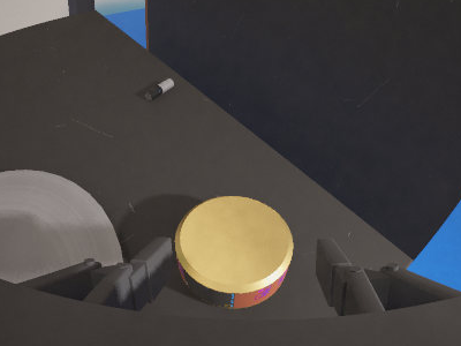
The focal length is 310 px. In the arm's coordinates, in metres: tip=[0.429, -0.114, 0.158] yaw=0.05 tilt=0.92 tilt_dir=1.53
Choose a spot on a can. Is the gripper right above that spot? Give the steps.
Can: pixel (233, 250)
Where the gripper would land, going straight down: (235, 313)
Error right in the image ≈ -0.005 m
Error up in the image ≈ 0.032 m
Image right, in the arm's axes = (cos(yaw), sin(yaw)) = (cos(0.05), sin(0.05)) = (0.999, 0.050)
Image up, in the arm's axes = (-sin(yaw), cos(yaw)) = (-0.050, 0.999)
Move = error right × image right + error up × image up = -0.005 × (0.999, 0.050) + 0.032 × (-0.050, 0.999) = (-0.007, 0.032) m
Target = tip + move = (0.429, -0.114) + (-0.007, 0.032) = (0.422, -0.082) m
Length of the move = √((-0.007)² + 0.032²) = 0.033 m
Lined up (within 0.02 m)? 0.033 ≥ 0.02, so no
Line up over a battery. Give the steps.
Battery: pixel (158, 90)
Where the gripper would land, going straight down: (235, 313)
Error right in the image ≈ -0.128 m
Error up in the image ≈ 0.285 m
Image right, in the arm's axes = (cos(yaw), sin(yaw)) = (cos(0.05), sin(0.05)) = (0.999, 0.050)
Image up, in the arm's axes = (-sin(yaw), cos(yaw)) = (-0.050, 0.999)
Move = error right × image right + error up × image up = -0.128 × (0.999, 0.050) + 0.285 × (-0.050, 0.999) = (-0.142, 0.278) m
Target = tip + move = (0.429, -0.114) + (-0.142, 0.278) = (0.287, 0.164) m
Length of the move = √((-0.142)² + 0.278²) = 0.312 m
Lined up before the move (within 0.02 m)? 0.312 ≥ 0.02, so no
